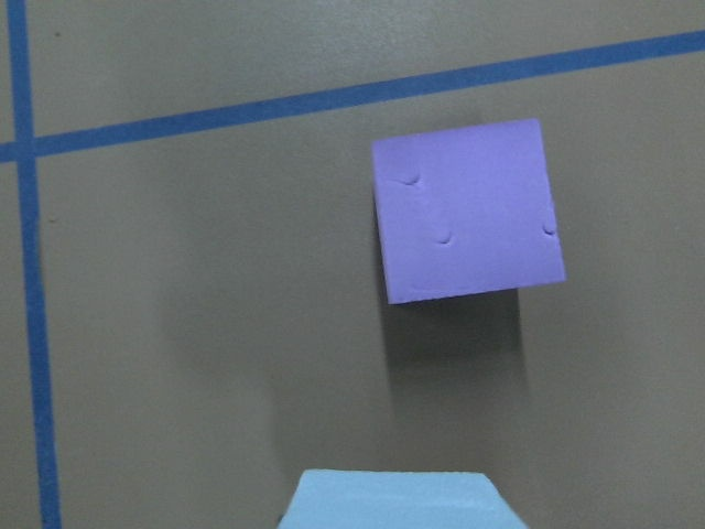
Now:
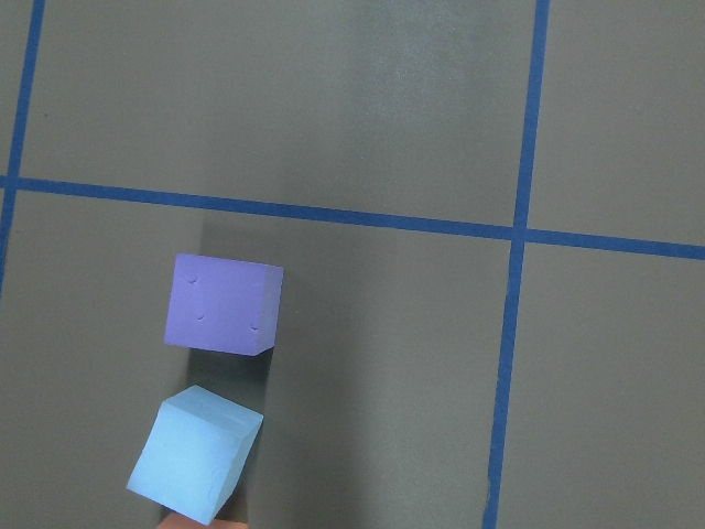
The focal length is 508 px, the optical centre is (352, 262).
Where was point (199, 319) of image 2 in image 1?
[445, 242]
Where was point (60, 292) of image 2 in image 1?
[145, 298]
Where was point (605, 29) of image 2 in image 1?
out of view
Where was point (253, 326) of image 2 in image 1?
[548, 229]
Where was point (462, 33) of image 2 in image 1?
out of view
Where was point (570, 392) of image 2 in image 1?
out of view
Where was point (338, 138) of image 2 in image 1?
out of view
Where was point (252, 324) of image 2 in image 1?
[545, 226]
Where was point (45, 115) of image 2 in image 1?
[56, 34]
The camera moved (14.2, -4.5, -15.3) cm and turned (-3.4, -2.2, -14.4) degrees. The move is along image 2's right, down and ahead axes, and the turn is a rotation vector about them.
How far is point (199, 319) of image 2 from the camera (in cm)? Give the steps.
In image 1: (445, 242)
Lens distortion: small
Without the rotation = (445, 242) rotated by (3.4, 2.2, 14.4) degrees = (471, 238)
Shift in x = 471 - 199 = 272 px
Pixels from centre = 471 - 352 = 119 px
Depth = (focal length * move right - pixels from centre * move ahead) / shift = (508 * 14.2 - 119 * (-15.3)) / 272 = (7213.6 - (-1820.7)) / 272 = 9034.3 / 272 = 33.2 cm
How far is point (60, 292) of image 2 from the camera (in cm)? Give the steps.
In image 1: (145, 298)
Lens distortion: small
Without the rotation = (145, 298) rotated by (3.4, 2.2, 14.4) degrees = (168, 218)
Shift in x = 168 - 60 = 108 px
Pixels from centre = 168 - 352 = -184 px
Depth = (focal length * move right - pixels from centre * move ahead) / shift = (508 * 14.2 - (-184) * (-15.3)) / 108 = (7213.6 - 2815.2) / 108 = 4398.4 / 108 = 40.7 cm
